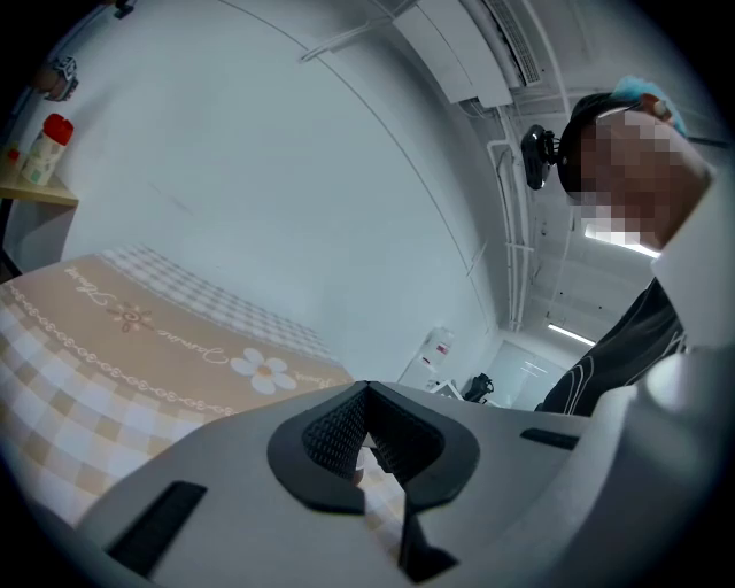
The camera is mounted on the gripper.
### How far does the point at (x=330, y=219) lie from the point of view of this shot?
I'd estimate 93.9 cm.

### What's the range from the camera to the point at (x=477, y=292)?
Estimated at 239.4 cm.

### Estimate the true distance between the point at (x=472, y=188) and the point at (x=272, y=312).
Just about 232.5 cm.

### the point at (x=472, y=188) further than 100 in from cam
no

